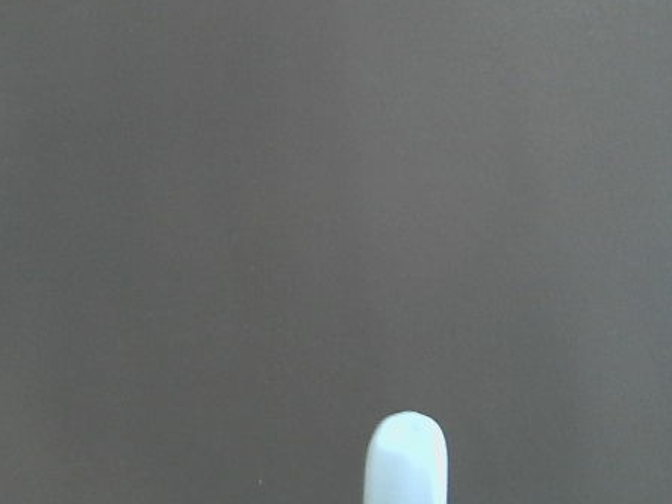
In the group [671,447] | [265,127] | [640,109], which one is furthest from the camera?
[265,127]

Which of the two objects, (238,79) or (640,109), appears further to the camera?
(238,79)

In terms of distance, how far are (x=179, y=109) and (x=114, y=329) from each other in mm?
90

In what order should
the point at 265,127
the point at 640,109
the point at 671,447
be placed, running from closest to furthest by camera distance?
the point at 671,447 → the point at 640,109 → the point at 265,127

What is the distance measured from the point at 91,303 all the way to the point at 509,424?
0.533 ft

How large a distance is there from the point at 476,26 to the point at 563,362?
0.421 ft

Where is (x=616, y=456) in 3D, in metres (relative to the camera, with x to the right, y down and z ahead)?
(0.093, 0.068, 0.230)

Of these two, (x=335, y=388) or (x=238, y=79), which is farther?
(x=238, y=79)

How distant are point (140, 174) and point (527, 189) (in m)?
0.148

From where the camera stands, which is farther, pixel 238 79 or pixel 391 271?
pixel 238 79

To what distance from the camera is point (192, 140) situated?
0.277m

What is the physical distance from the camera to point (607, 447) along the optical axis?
231mm

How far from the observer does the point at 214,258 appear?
0.266 metres

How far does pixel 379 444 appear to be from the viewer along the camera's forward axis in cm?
14.8

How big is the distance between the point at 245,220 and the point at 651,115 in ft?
0.497

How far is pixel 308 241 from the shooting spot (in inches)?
10.30

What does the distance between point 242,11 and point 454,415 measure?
17.7 cm

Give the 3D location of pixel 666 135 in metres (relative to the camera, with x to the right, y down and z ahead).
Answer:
(0.116, -0.041, 0.248)

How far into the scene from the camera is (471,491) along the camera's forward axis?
0.235 metres

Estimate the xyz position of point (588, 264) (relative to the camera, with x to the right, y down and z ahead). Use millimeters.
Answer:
(88, 4, 244)

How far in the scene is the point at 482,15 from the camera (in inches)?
10.52

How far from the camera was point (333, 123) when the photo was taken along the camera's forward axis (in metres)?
0.269

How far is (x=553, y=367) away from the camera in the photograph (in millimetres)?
239
